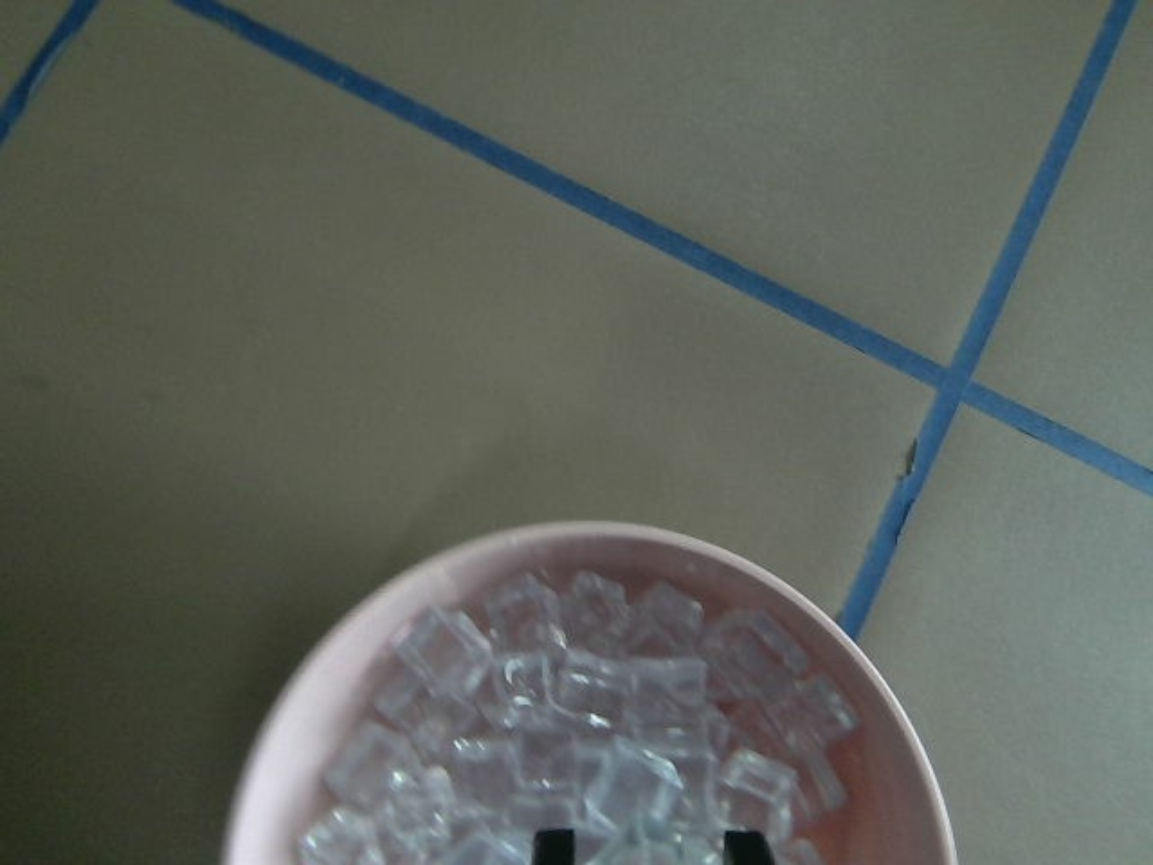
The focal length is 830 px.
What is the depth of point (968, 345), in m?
0.356
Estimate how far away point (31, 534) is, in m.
0.332
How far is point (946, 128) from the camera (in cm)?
36.9
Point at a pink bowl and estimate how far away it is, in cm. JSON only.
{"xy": [894, 820], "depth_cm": 25.4}
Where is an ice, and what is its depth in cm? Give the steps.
Location: (445, 649)
Opposite edges: (418, 623), (478, 683)
Apparent size = √((478 - 418)² + (683 - 623)²) = 85 px
Actual size ≈ 2.8 cm
Distance from the camera = focal length × actual size / apparent size = 830 × 2.8 / 85 = 27.3 cm
